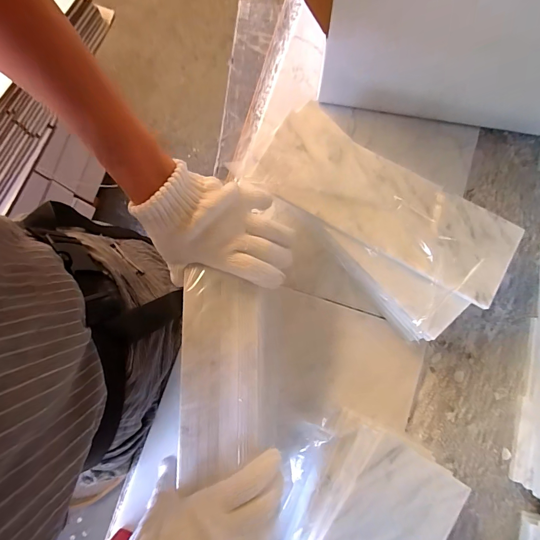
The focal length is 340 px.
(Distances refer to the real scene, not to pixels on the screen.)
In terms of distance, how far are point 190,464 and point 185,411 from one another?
0.156 feet

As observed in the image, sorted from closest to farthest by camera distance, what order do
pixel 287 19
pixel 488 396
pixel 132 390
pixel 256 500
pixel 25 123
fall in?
1. pixel 256 500
2. pixel 132 390
3. pixel 488 396
4. pixel 287 19
5. pixel 25 123

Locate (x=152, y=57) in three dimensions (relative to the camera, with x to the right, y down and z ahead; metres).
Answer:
(-0.496, -0.899, 1.444)

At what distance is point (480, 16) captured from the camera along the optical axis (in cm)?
30.2

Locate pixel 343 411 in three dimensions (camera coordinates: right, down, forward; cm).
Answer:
(8.7, 16.8, 40.5)

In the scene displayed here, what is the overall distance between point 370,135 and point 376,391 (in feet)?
1.156

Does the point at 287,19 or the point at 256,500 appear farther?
the point at 287,19

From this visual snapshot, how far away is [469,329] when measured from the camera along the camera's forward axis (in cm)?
45.2

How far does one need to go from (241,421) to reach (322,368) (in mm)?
141

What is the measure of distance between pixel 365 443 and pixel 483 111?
44.3cm

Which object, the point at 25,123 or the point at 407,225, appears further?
the point at 25,123

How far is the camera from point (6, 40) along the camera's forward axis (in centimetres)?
22.6

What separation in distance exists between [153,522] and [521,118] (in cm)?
61.7

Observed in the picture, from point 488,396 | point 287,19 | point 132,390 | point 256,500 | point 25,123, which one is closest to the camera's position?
point 256,500

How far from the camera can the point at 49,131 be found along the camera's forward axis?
773mm

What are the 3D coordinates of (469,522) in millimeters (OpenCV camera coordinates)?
(246, 312, 422)

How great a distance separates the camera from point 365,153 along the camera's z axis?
40.0 cm

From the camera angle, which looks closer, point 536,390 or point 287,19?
point 536,390

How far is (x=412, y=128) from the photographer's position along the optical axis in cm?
48.7

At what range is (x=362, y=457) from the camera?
356 millimetres

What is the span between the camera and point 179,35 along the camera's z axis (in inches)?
59.25

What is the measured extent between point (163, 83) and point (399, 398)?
158.5 cm

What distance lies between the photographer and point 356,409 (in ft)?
1.361
